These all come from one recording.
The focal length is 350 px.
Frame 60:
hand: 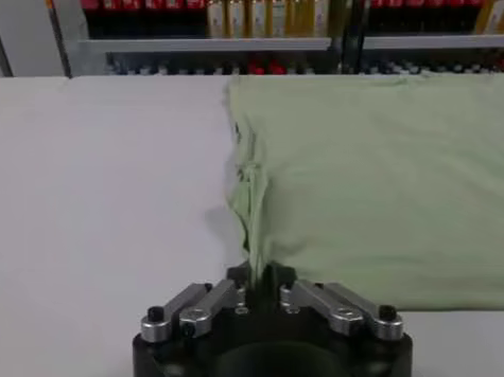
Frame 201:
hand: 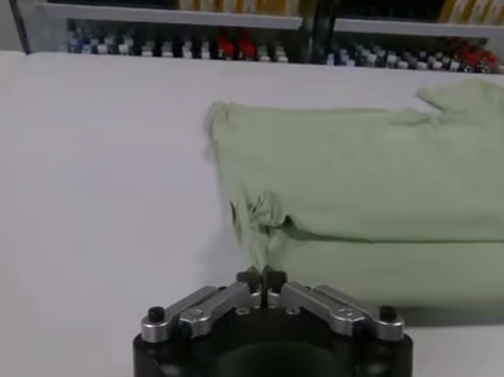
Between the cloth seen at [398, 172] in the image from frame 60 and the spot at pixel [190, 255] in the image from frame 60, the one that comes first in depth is the spot at pixel [190, 255] in the image from frame 60.
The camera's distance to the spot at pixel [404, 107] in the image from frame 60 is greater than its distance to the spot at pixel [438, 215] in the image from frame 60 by 20.0 cm.
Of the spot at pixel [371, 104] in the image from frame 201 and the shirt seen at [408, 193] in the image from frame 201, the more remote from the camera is the spot at pixel [371, 104] in the image from frame 201.
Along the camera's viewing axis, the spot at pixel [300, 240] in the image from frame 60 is 27.5 cm out.
